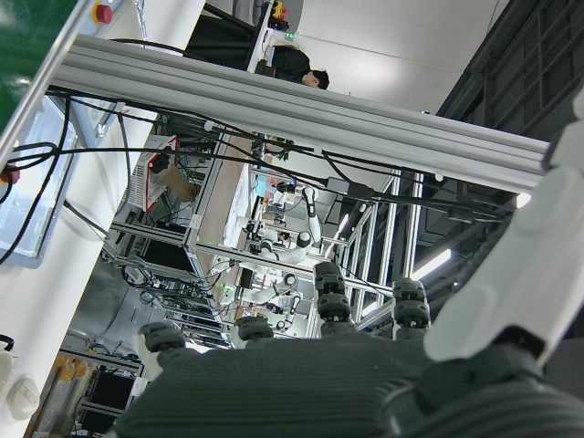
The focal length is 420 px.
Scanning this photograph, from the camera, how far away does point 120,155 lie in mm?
1091

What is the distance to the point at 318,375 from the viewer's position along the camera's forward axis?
0.362 feet

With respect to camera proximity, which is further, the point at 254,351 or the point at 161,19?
the point at 161,19

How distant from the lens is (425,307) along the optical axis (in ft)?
0.786

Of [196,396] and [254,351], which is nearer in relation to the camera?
[196,396]

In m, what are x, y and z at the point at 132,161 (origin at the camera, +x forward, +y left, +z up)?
(1.171, 0.444, 0.169)

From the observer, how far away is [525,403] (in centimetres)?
8.3

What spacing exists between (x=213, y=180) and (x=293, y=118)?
6.022ft

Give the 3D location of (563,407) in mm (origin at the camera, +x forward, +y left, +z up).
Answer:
(83, -53, -37)

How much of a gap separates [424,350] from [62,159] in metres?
0.826

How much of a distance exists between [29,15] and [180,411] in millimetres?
304

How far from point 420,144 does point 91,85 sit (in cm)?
37.9

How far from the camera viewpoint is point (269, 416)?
9.9cm

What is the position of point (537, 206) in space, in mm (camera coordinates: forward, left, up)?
(102, -59, 4)

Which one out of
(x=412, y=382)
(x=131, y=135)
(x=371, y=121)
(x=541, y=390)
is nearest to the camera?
(x=541, y=390)

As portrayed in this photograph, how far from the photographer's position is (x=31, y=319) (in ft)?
2.792

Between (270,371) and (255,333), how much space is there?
0.353 ft

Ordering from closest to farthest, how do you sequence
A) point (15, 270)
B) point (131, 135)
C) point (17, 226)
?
point (17, 226), point (15, 270), point (131, 135)

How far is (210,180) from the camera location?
88.69 inches

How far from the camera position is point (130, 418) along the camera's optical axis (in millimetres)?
101

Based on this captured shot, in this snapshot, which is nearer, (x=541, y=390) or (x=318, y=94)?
(x=541, y=390)

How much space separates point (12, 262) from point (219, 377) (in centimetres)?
75.0

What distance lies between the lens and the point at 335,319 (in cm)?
22.9
